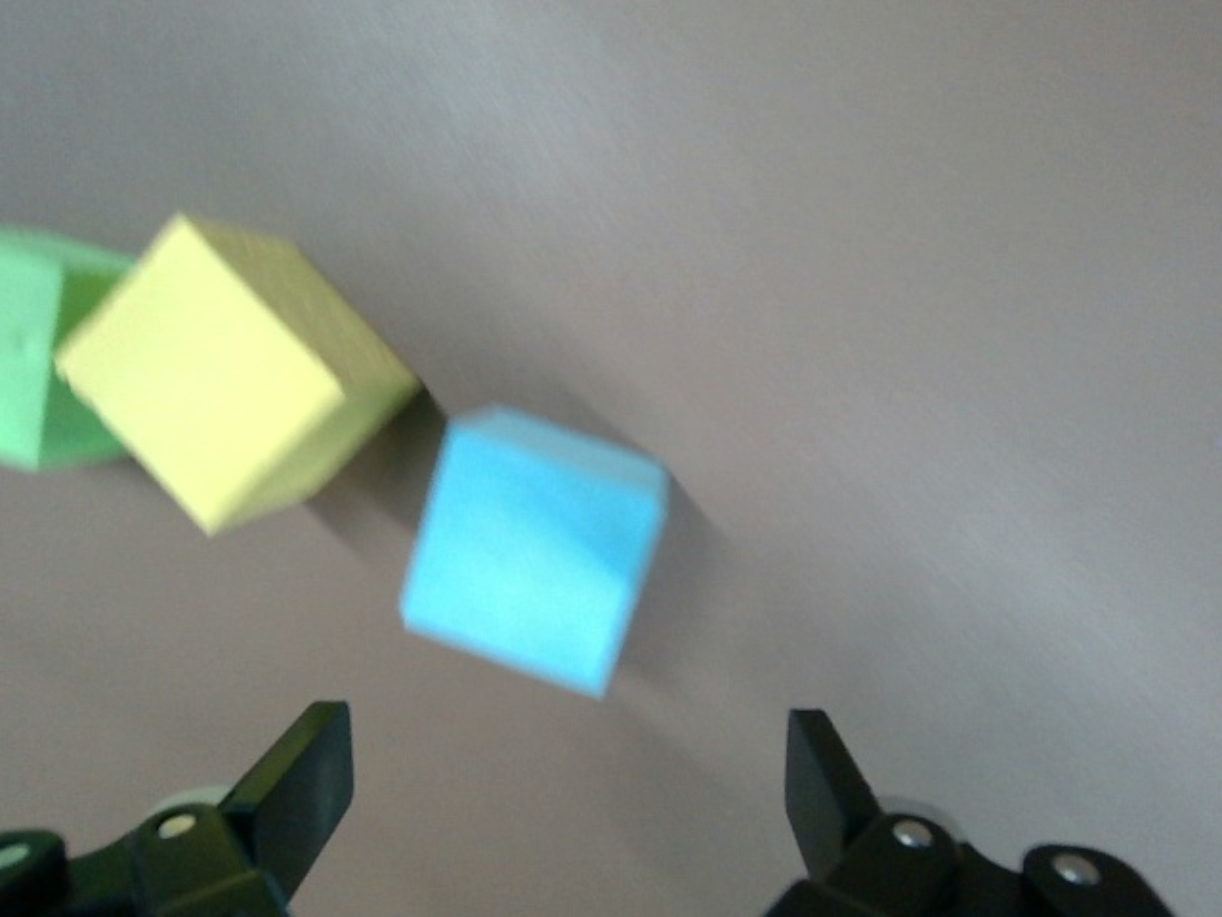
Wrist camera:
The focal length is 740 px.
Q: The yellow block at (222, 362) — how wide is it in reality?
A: 9.0cm
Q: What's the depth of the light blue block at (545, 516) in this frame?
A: 20.3cm
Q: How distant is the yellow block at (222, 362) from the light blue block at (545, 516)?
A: 9.8cm
